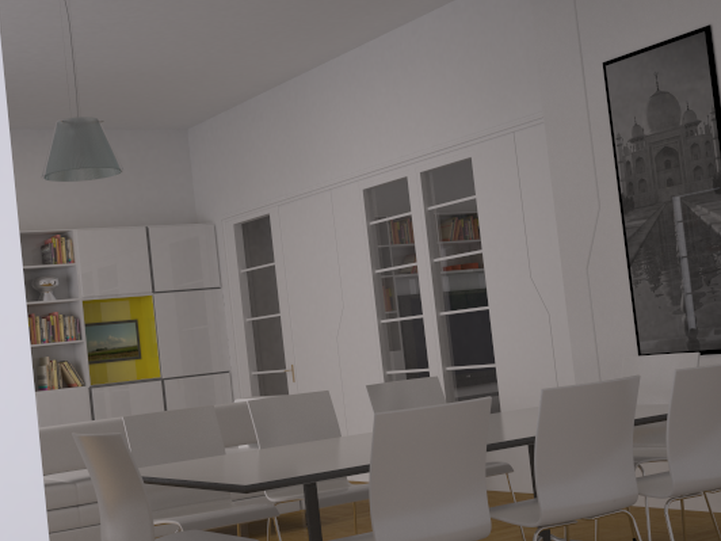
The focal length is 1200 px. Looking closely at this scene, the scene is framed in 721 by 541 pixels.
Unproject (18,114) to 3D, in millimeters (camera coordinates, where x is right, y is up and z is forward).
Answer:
(-3060, 1397, 10572)

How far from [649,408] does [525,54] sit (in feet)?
11.1

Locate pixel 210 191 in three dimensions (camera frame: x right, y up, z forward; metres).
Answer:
(-1.49, 0.78, 11.89)

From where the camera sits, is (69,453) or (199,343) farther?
(199,343)

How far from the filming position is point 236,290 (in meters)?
11.6

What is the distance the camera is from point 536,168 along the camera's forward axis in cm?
811

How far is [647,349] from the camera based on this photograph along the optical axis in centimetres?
718

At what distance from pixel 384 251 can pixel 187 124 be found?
3271 mm

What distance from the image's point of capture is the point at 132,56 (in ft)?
29.8

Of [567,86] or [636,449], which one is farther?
[567,86]

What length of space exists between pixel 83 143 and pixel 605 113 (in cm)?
311

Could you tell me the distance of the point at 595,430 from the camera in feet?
14.2

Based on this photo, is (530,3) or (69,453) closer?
(69,453)

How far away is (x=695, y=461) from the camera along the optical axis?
4.64 meters

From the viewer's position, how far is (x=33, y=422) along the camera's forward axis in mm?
1295

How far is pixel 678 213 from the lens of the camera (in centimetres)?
694

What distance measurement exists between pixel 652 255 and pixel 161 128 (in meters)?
6.25

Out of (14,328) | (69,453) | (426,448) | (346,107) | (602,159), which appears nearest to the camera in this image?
(14,328)

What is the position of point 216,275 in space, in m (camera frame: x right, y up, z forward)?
(-1.42, -0.05, 11.78)

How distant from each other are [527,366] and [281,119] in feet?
12.0

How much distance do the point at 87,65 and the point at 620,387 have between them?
6055 millimetres

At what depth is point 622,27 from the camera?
284 inches

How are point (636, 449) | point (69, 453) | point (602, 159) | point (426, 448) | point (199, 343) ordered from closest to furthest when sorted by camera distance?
point (426, 448)
point (636, 449)
point (69, 453)
point (602, 159)
point (199, 343)
